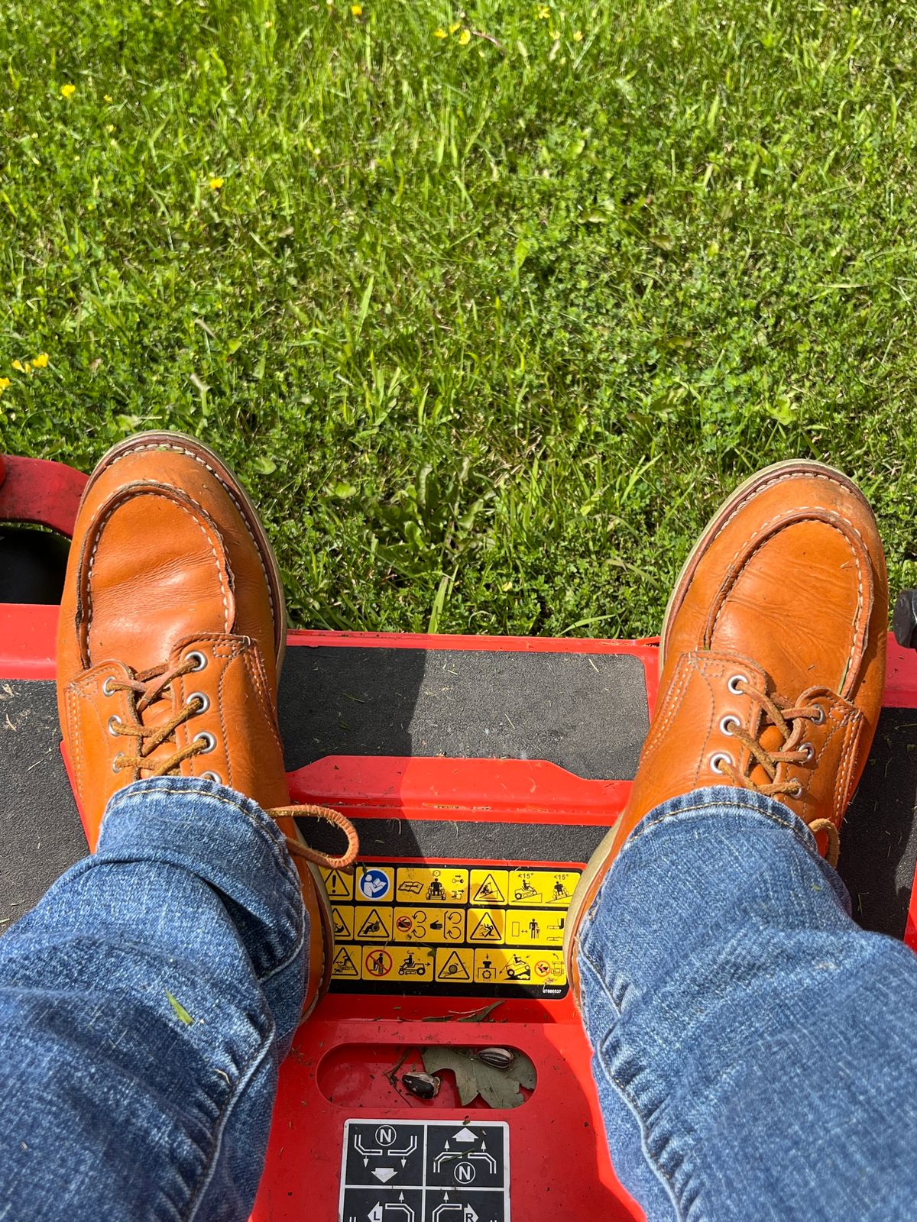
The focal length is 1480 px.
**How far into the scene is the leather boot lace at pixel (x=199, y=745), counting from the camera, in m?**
Approx. 0.666 m

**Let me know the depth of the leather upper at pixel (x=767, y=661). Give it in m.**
Approx. 0.706 m

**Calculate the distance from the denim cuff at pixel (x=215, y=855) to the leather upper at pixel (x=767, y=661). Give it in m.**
Approx. 0.276 m

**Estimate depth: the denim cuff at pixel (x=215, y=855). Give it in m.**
Approx. 0.609 m

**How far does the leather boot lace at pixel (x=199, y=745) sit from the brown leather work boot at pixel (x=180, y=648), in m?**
Approx. 0.049 m

